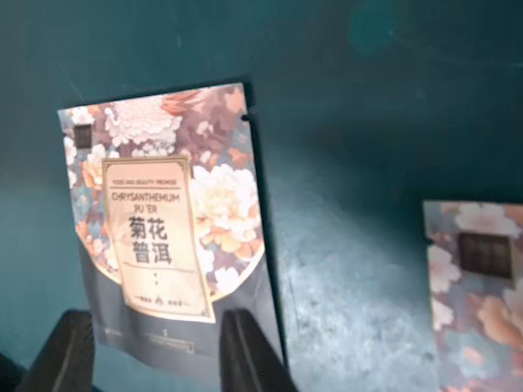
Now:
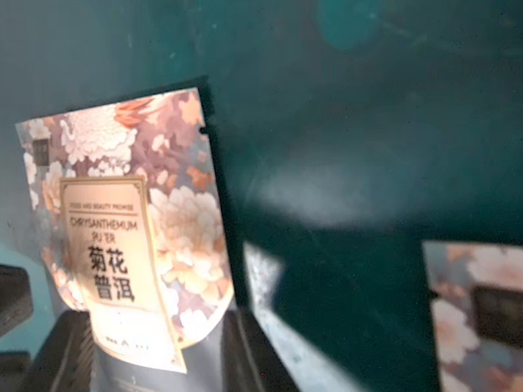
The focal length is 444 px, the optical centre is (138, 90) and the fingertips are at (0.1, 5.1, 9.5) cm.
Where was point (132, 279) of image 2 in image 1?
[171, 243]
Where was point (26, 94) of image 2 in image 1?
[65, 86]
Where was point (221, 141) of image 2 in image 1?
[260, 126]
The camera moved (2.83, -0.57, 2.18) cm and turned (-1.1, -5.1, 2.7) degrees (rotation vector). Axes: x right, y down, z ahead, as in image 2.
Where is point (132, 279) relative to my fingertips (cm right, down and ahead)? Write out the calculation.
In image 1: (171, 243)
Lens distortion: small
Corrected for the turn = (171, 243) rotated by (1.1, 5.1, -2.7) degrees = (218, 233)
Disparity in x = 218 - 132 = 86 px
Pixels from centre = 218 - 138 = 80 px
Depth = (focal length × move right - pixels from centre × move ahead) / disparity = (444 × 2.83 - 80 × 2.18) / 86 = (1256.52 - 174.4) / 86 = 1082.12 / 86 = 12.6 cm
Right of the camera ≈ -0.2 cm
Down from the camera ≈ 5.1 cm
From the fingertips = (right, down, depth) - fingertips = (-0.2, 5.1, 12.6) - (0.1, 5.1, 9.5) = (-0.3, 0.0, 3.1) cm
Would the fingertips close on that exact spot? no
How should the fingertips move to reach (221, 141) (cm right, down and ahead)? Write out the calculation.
In image 1: (260, 126)
Lens distortion: small
Corrected for the turn = (260, 126) rotated by (1.1, 5.1, -2.7) degrees = (305, 111)
Disparity in x = 305 - 221 = 84 px
Pixels from centre = 305 - 138 = 167 px
Depth = (focal length × move right - pixels from centre × move ahead) / disparity = (444 × 2.83 - 167 × 2.18) / 84 = (1256.52 - 364.06) / 84 = 892.46 / 84 = 10.6 cm
Right of the camera = (x - centre x) × depth / focal length = (221 - 138) × 10.6 / 444 = 2.0 cm
Down from the camera = (y - centre y) × depth / focal length = (141 - 90) × 10.6 / 444 = 1.2 cm
From the fingertips = (right, down, depth) - fingertips = (2.0, 1.2, 10.6) - (0.1, 5.1, 9.5) = (1.9, -3.9, 1.1) cm
Would the fingertips close on that exact spot? no
